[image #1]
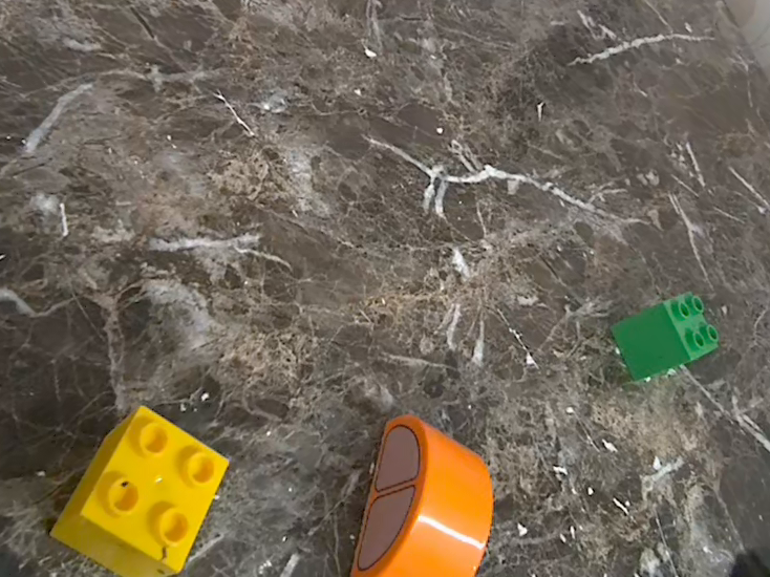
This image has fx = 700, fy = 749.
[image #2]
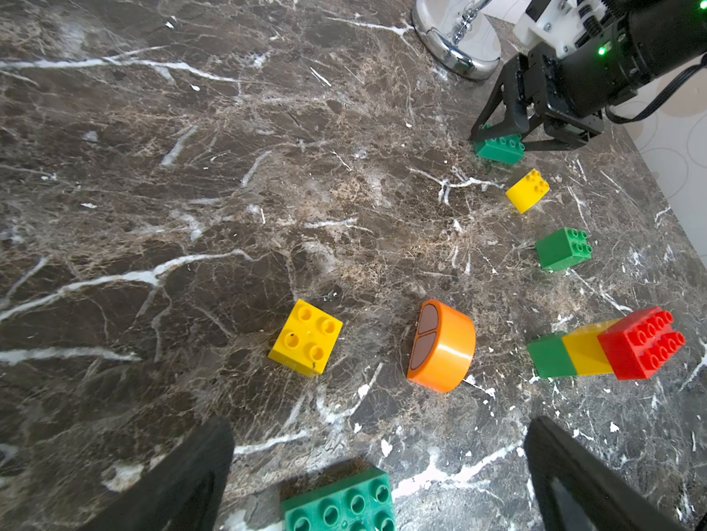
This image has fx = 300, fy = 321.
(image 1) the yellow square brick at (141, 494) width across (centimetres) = 3
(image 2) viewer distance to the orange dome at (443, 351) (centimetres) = 21
